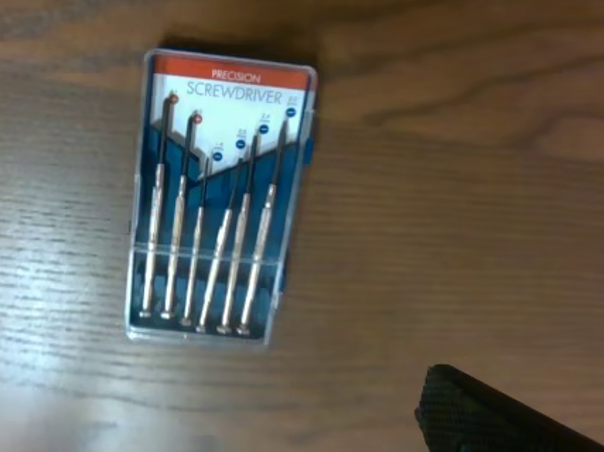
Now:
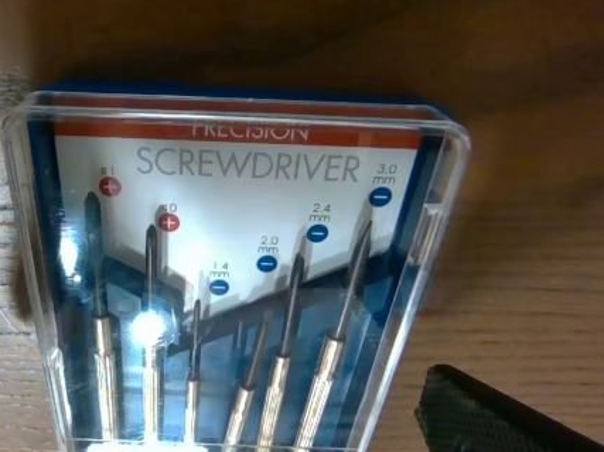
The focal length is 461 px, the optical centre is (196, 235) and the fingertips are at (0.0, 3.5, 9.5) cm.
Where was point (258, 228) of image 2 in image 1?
[237, 124]
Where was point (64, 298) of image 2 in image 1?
[146, 152]
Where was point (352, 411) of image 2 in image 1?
[282, 228]
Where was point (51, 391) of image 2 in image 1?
[133, 205]
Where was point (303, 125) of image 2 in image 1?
[258, 73]
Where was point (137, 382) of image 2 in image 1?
[173, 206]
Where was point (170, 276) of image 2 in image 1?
[195, 149]
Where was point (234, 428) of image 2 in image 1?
[222, 231]
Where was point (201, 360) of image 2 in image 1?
[206, 195]
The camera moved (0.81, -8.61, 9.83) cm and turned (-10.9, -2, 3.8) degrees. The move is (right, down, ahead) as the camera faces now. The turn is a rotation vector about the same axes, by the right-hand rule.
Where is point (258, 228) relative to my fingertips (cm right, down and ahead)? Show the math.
In image 1: (237, 124)
Lens distortion: small
Without the rotation = (237, 124) rotated by (10.9, 2, -3.8) degrees = (246, 22)
Parallax in y = 22 - 228 = -206 px
Pixels from centre = 22 - 235 = -213 px
Depth = (focal length * move down - pixels from centre * move ahead) / parallax = (461 * (-8.61) - (-213) * 9.83) / (-206) = (-3969.21 - (-2093.79)) / (-206) = -1875.42 / (-206) = 9.1 cm
Right of the camera = (x - centre x) * depth / focal length = (258 - 196) * 9.1 / 461 = 1.2 cm
Down from the camera = (y - centre y) * depth / focal length = (228 - 235) * 9.1 / 461 = -0.1 cm
From the fingertips = (right, down, depth) - fingertips = (1.2, -0.1, 9.1) - (0.0, 3.5, 9.5) = (1.2, -3.6, -0.4) cm
If I closed now, would that point be between the fingertips? no
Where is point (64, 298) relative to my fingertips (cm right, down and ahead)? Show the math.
In image 1: (146, 152)
Lens distortion: small
Without the rotation = (146, 152) rotated by (10.9, 2, -3.8) degrees = (151, 61)
Parallax in y = 61 - 298 = -237 px
Pixels from centre = 61 - 235 = -174 px
Depth = (focal length * move down - pixels from centre * move ahead) / parallax = (461 * (-8.61) - (-174) * 9.83) / (-237) = (-3969.21 - (-1710.42)) / (-237) = -2258.79 / (-237) = 9.5 cm
Right of the camera = (x - centre x) * depth / focal length = (64 - 196) * 9.5 / 461 = -2.7 cm
Down from the camera = (y - centre y) * depth / focal length = (298 - 235) * 9.5 / 461 = 1.3 cm
From the fingertips = (right, down, depth) - fingertips = (-2.7, 1.3, 9.5) - (0.0, 3.5, 9.5) = (-2.7, -2.2, 0.0) cm
If I closed now, would that point be between the fingertips? no
